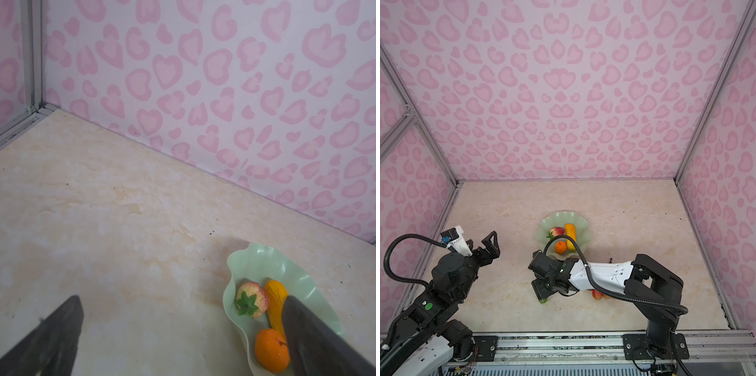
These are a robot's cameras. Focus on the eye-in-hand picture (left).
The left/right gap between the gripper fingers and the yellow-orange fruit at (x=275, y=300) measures 166 mm to the right.
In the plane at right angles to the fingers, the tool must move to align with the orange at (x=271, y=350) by 133 mm to the right and 242 mm down.
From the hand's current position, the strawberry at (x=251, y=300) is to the right.
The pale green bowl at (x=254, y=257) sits 344 mm from the gripper's fingertips.
